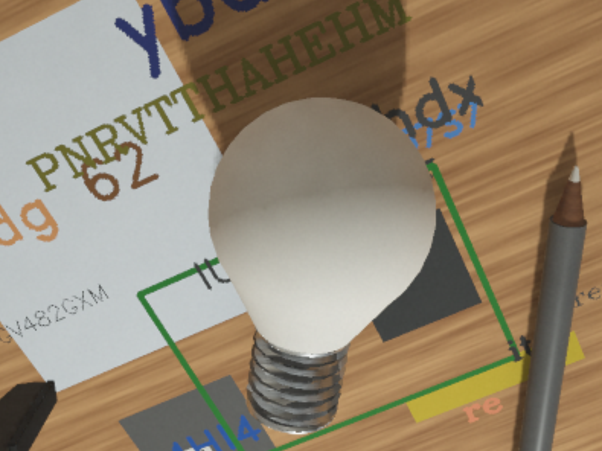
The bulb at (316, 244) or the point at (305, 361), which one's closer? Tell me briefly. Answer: The bulb at (316, 244), it seems.
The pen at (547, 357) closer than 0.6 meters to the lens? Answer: Yes
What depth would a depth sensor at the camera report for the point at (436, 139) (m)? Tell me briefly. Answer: Estimated at 0.214 meters.
